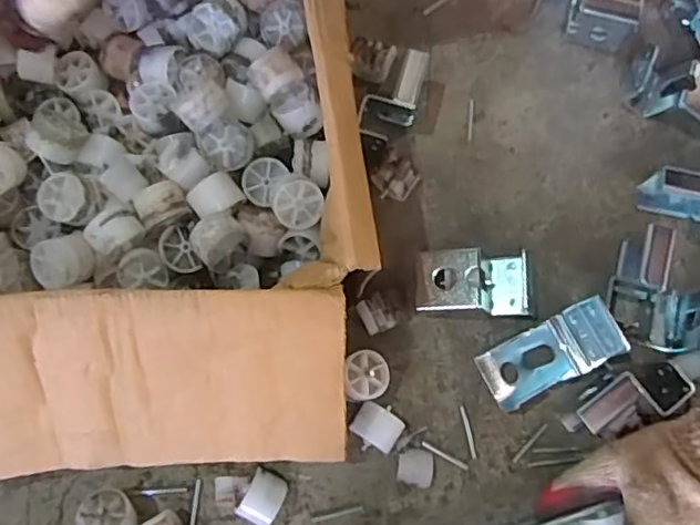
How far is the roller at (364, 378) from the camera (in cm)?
45.7
